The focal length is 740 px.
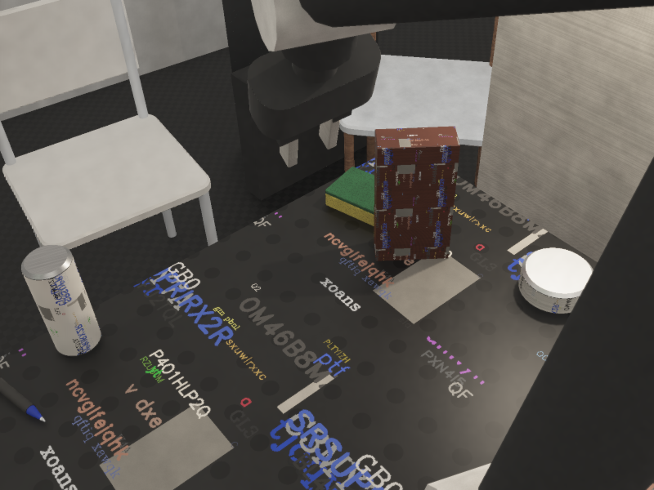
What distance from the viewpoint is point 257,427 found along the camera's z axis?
77.4 centimetres

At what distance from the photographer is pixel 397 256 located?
3.097 ft

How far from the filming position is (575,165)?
1.165 meters

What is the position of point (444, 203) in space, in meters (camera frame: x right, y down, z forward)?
(0.141, -0.050, 0.886)

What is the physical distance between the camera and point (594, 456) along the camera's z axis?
1.006 feet

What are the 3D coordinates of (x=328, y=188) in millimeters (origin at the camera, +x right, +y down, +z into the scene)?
(2, -79, 1020)

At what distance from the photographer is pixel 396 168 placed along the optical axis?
0.849 m

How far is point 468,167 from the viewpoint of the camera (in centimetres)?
263.7

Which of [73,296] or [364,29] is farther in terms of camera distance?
[73,296]

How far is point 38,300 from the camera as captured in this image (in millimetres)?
789

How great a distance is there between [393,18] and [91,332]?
0.580m

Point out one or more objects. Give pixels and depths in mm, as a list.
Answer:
- box (414,192): 873 mm
- can (553,279): 867 mm

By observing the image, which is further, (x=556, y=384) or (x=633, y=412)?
(x=556, y=384)

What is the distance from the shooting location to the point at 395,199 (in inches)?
34.66

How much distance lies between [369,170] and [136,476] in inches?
21.85

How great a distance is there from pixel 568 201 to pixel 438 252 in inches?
15.02

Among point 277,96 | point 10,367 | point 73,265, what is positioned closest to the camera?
point 277,96

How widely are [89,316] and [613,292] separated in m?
0.690
